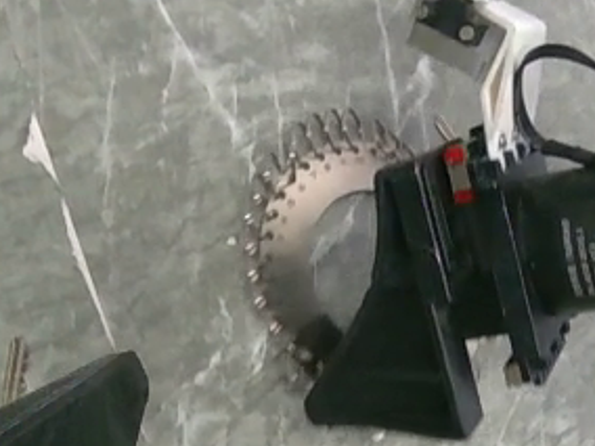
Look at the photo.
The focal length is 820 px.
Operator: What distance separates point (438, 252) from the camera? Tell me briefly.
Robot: The range from the camera to point (438, 252) is 28 centimetres.
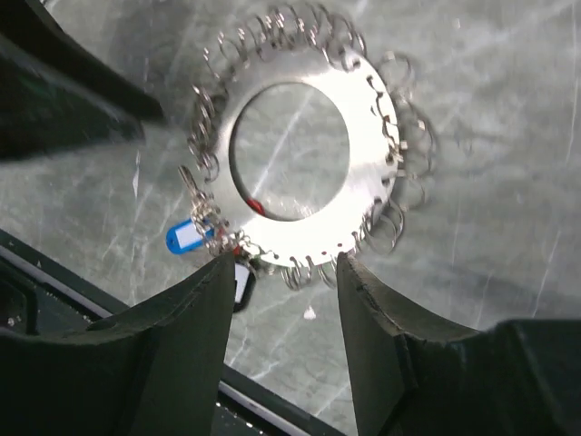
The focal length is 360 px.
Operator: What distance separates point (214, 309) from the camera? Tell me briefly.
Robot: The range from the camera to point (214, 309) is 11 centimetres.
